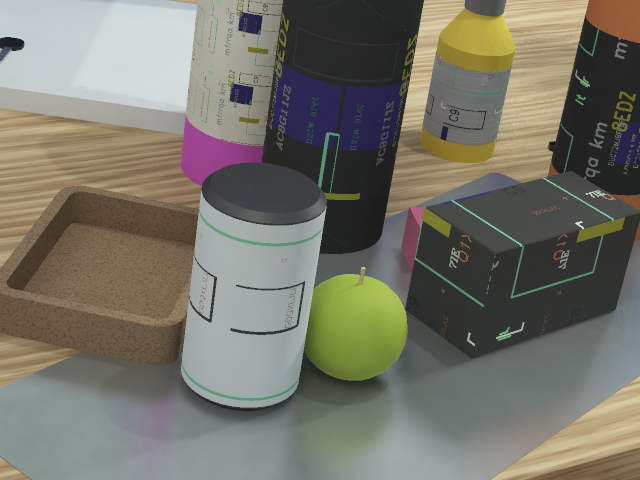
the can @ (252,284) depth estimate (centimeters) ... 78
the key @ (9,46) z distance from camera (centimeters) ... 117
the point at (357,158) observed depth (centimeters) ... 96
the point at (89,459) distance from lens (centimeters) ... 76
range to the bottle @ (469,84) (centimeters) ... 112
